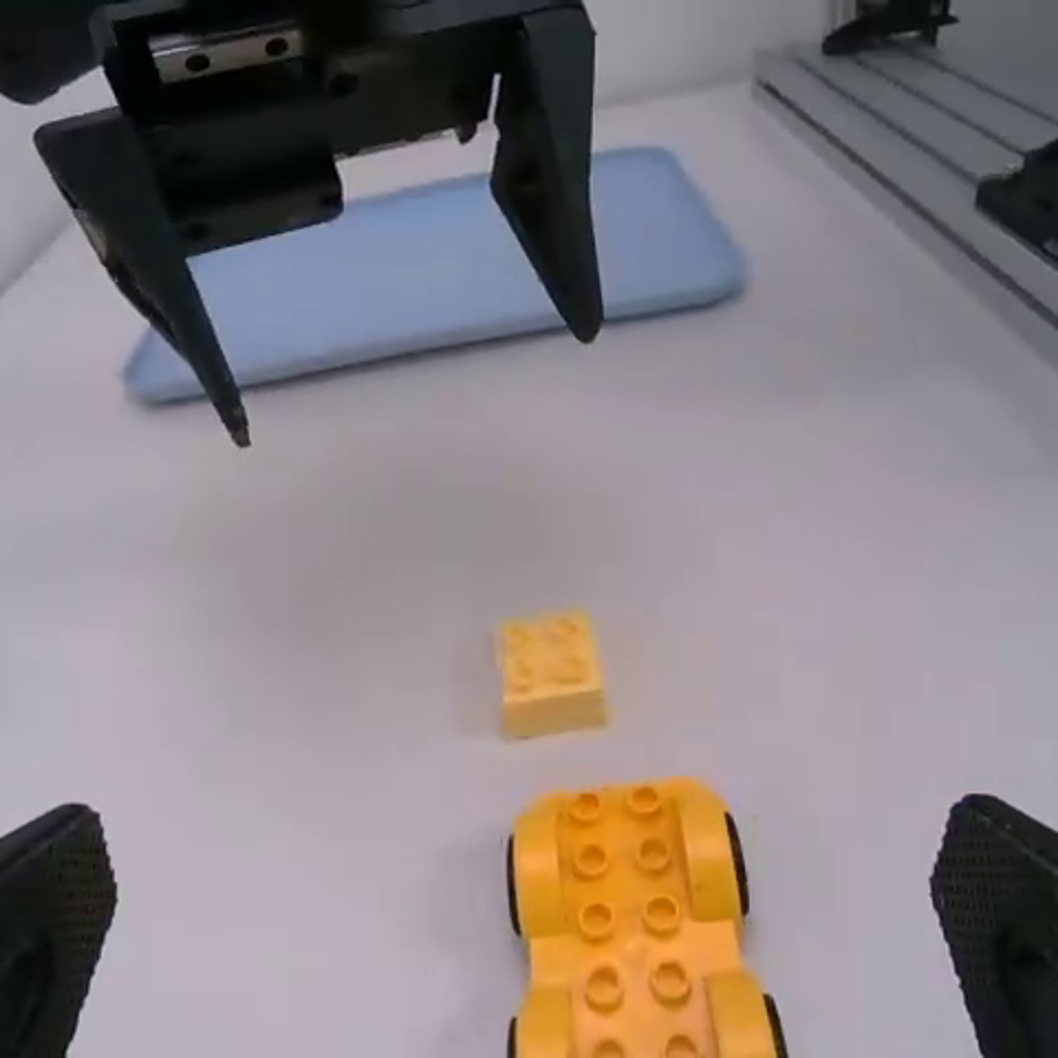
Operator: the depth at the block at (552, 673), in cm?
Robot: 28.3 cm
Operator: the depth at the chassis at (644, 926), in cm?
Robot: 21.1 cm
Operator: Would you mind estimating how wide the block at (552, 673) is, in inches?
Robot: 1.3 in
